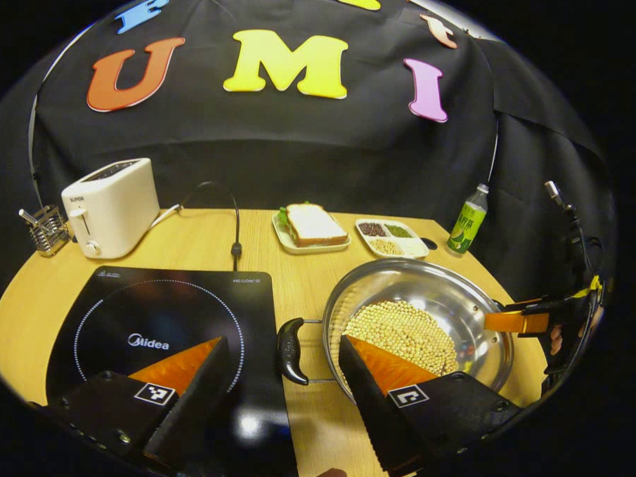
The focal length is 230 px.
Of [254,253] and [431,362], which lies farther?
[254,253]

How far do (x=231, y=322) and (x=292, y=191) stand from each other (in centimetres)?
51.8

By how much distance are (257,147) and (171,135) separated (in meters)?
0.247

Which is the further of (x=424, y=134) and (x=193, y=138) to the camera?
(x=424, y=134)

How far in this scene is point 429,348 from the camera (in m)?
0.223

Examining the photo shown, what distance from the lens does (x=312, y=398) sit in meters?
0.161

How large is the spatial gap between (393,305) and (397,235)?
0.828 feet

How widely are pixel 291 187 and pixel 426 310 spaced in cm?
51.5

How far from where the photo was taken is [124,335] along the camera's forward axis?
13.6 cm

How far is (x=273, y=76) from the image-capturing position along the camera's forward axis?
1.438 ft

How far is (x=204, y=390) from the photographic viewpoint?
7.6 cm

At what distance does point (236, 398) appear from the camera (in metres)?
0.130

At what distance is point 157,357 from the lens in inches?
5.18

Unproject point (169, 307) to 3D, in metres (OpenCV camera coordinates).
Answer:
(-0.156, 0.083, 0.189)

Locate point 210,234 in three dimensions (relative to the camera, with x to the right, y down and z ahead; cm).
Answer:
(-21.6, -1.1, 41.6)

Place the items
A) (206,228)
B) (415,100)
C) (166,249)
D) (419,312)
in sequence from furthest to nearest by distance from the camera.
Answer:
1. (415,100)
2. (206,228)
3. (166,249)
4. (419,312)

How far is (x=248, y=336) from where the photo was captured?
18.9 cm

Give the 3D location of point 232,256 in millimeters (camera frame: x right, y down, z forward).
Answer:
(-145, 34, 364)

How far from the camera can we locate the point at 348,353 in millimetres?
126

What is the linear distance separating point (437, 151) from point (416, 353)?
0.719 m

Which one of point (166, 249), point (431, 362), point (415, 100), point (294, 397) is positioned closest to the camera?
point (294, 397)

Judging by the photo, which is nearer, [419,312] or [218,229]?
[419,312]

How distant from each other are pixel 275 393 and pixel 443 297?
0.268m
